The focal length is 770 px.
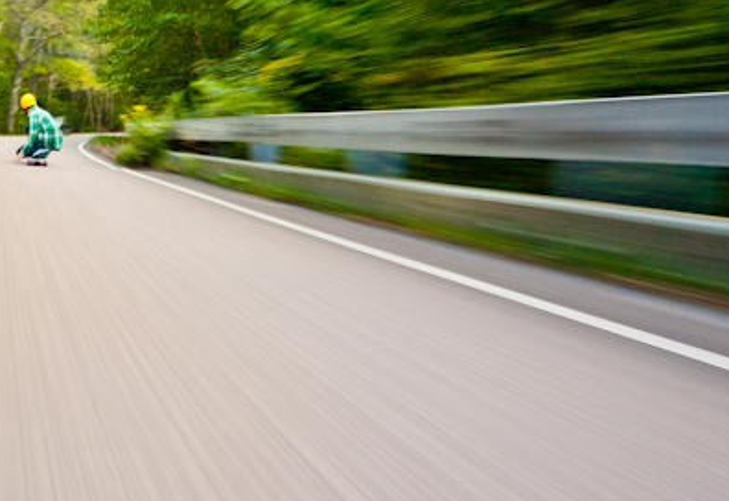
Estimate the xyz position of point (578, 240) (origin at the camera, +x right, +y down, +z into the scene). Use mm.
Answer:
(1301, -57, 5050)

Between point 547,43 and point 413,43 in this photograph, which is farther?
point 413,43

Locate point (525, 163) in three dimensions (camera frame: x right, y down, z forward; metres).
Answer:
(1.52, -0.84, 7.83)

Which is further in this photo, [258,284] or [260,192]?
[260,192]

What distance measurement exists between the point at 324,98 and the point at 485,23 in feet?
12.3

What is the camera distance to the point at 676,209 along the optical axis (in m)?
6.25

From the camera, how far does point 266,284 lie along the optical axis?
15.6ft

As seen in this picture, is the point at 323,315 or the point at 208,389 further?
the point at 323,315

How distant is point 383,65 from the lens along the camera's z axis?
34.2ft

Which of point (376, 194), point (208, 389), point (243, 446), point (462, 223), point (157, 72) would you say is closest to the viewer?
point (243, 446)

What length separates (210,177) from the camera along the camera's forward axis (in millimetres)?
12572

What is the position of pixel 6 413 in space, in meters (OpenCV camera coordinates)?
(-1.18, 0.54, 2.41)

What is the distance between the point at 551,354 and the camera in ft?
11.4

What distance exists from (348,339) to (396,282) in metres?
1.32

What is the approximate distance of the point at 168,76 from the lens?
2242 cm

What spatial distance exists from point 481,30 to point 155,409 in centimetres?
709

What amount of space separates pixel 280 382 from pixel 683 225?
252 cm

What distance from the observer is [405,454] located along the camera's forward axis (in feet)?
7.70

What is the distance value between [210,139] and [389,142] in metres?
5.66

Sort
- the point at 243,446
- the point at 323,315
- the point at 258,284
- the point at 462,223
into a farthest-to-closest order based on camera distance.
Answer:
1. the point at 462,223
2. the point at 258,284
3. the point at 323,315
4. the point at 243,446

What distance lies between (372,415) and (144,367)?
3.22ft

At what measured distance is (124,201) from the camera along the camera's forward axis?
9370 millimetres

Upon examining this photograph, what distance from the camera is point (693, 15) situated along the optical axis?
6.33 meters
